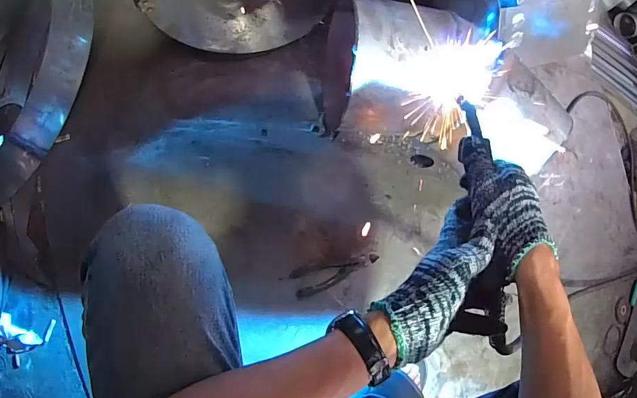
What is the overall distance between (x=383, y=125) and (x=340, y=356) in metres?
0.359

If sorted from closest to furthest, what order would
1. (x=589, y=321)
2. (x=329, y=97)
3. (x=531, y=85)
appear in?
1. (x=531, y=85)
2. (x=329, y=97)
3. (x=589, y=321)

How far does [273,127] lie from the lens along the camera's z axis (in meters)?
0.811

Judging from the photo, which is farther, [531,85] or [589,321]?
[589,321]

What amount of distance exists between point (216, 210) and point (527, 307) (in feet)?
1.826

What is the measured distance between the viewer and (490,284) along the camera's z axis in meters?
0.437

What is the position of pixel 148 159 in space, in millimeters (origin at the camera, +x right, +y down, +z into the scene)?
(-317, -78, 752)

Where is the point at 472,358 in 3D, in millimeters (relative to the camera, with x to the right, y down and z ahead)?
(331, 345, 839)

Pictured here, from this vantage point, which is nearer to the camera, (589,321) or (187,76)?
(187,76)

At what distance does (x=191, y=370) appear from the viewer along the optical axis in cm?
30.7

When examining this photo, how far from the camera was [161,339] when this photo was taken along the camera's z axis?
29.6cm

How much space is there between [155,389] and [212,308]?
0.273 ft

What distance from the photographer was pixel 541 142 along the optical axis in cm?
55.2

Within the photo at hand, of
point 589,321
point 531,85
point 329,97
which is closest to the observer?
point 531,85

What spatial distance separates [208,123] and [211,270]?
50.8 centimetres

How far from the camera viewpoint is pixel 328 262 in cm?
79.6

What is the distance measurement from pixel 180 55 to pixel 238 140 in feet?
0.739

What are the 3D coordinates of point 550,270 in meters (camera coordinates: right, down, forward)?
(0.217, 0.065, 0.356)

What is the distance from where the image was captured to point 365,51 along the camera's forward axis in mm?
527

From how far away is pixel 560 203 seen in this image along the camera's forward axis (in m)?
0.977

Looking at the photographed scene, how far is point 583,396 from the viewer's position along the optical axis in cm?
29.8

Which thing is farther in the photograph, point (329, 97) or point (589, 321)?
point (589, 321)

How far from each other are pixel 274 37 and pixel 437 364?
75.6cm
